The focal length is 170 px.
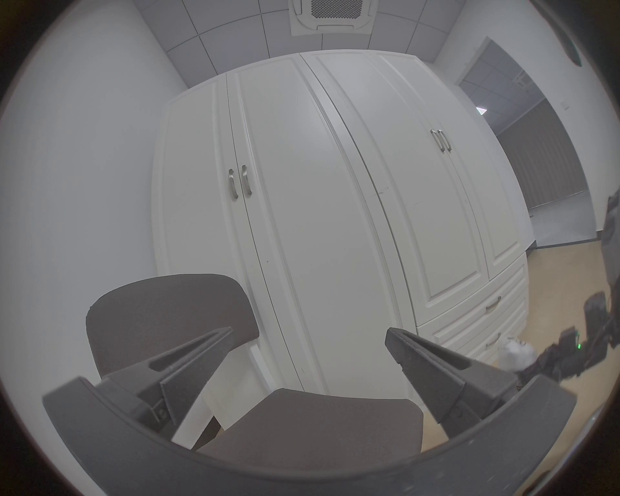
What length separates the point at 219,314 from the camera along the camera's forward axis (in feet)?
1.142

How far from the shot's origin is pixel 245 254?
0.469 metres

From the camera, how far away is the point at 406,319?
0.448m

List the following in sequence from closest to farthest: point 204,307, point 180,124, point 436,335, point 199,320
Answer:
point 199,320
point 204,307
point 436,335
point 180,124

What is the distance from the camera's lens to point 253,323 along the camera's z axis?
41.4 cm

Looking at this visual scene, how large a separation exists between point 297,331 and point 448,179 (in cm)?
74.9

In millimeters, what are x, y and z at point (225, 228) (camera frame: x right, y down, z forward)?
(-256, -62, 476)

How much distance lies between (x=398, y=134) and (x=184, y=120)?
903 millimetres

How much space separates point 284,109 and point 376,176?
42.1 cm

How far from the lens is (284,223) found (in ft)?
1.559

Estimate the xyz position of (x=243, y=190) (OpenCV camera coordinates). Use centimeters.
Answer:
(-20.6, -18.2, 48.5)

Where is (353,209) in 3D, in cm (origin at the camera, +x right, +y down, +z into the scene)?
(13.0, -11.4, 47.7)

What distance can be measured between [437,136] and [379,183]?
15.65 inches

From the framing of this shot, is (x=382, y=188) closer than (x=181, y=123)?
Yes

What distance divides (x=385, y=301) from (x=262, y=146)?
24.78 inches

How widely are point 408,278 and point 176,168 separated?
0.912 metres

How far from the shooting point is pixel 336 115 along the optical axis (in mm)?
506

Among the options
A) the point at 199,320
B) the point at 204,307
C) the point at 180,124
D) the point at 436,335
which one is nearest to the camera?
the point at 199,320

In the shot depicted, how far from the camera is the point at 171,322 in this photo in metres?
0.256

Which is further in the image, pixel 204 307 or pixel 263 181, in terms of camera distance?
pixel 263 181

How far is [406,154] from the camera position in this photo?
492mm

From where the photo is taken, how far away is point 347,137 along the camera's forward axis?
49.7 centimetres

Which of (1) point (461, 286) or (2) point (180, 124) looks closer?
(1) point (461, 286)
